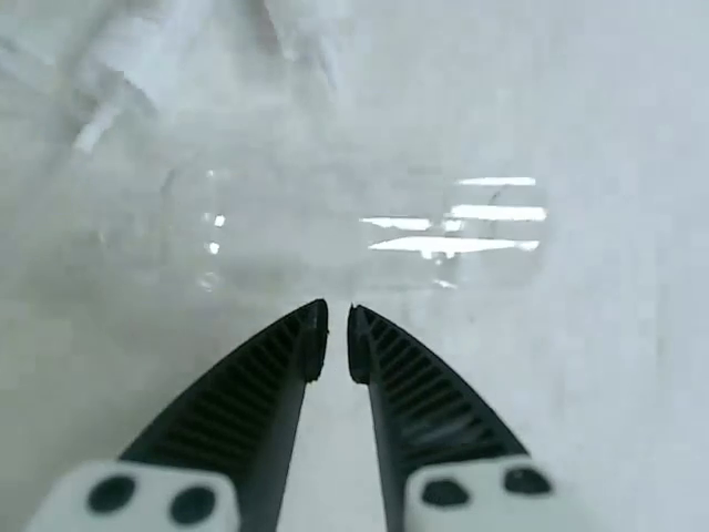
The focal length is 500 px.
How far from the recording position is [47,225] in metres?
0.14

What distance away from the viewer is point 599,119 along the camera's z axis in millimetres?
219

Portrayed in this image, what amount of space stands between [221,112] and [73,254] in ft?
0.21

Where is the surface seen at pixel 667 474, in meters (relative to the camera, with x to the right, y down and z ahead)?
(0.120, 0.082, 0.198)

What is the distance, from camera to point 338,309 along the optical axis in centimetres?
16.7

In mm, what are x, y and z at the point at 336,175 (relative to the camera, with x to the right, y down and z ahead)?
(-10, -31, 173)

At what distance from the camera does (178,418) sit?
0.302ft

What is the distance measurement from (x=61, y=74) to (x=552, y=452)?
204mm

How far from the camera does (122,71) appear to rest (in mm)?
153

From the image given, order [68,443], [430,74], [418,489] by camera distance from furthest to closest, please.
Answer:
[430,74] > [68,443] > [418,489]

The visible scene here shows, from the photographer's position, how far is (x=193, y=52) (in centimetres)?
16.3

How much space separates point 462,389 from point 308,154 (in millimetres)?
101

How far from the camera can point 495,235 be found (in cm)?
19.0

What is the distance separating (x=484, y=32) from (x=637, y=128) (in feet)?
0.27

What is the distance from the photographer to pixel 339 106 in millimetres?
177

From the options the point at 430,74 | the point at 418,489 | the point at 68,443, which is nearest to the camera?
the point at 418,489

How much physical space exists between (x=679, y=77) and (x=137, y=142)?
0.24m

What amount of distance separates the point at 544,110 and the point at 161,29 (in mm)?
148

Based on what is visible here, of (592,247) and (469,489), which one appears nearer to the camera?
(469,489)

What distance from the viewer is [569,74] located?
218 millimetres

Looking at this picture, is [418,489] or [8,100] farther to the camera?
[8,100]

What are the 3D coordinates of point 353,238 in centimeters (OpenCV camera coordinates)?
(-0.4, -0.9, 17.1)
